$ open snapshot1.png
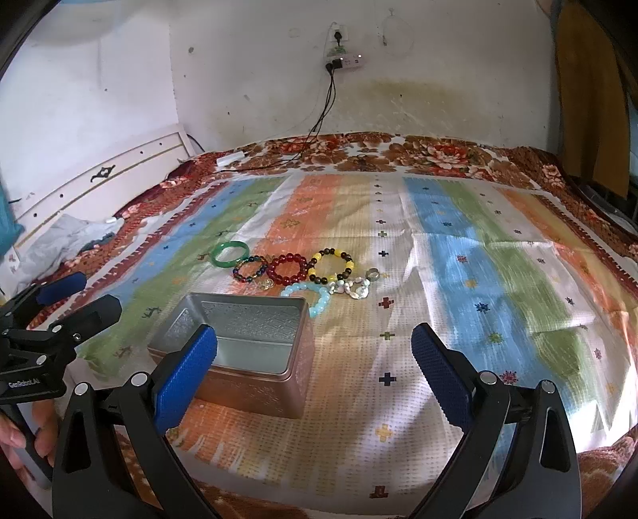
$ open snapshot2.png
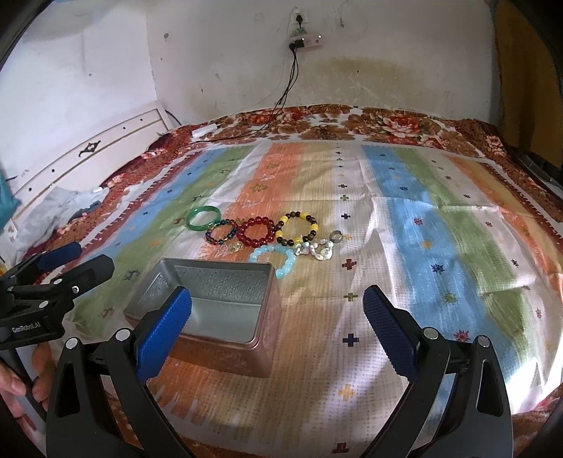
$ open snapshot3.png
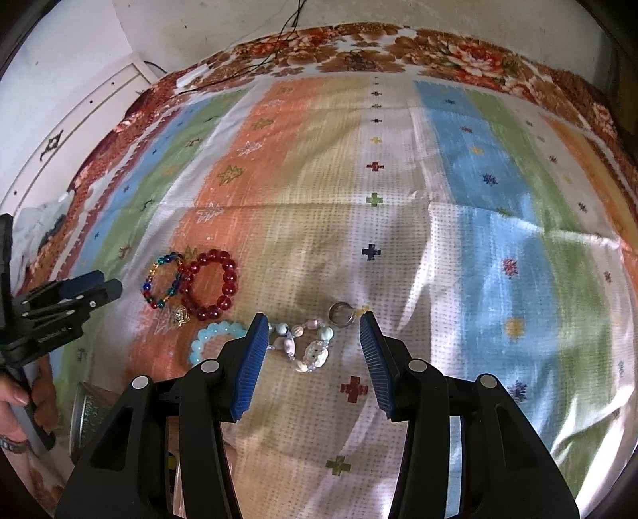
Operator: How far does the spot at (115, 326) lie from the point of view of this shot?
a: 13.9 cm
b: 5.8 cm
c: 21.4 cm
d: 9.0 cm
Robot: c: 21.4 cm
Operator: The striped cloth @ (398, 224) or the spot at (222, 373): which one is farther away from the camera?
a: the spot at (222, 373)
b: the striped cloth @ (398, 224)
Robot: b: the striped cloth @ (398, 224)
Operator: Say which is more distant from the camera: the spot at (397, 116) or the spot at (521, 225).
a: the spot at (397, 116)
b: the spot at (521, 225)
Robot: a: the spot at (397, 116)
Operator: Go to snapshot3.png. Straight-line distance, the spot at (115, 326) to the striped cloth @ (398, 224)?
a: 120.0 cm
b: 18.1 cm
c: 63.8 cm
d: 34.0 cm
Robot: d: 34.0 cm
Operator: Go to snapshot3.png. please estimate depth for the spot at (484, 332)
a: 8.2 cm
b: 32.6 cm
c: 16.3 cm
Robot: c: 16.3 cm
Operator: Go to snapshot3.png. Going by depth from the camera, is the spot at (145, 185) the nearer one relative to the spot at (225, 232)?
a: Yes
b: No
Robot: b: No
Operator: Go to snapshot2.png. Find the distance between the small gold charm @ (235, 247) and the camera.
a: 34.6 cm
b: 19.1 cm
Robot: a: 34.6 cm
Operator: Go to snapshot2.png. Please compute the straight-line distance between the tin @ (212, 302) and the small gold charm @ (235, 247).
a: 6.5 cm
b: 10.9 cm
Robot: b: 10.9 cm
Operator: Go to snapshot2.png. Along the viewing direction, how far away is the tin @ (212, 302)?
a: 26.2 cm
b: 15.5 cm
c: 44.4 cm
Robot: a: 26.2 cm
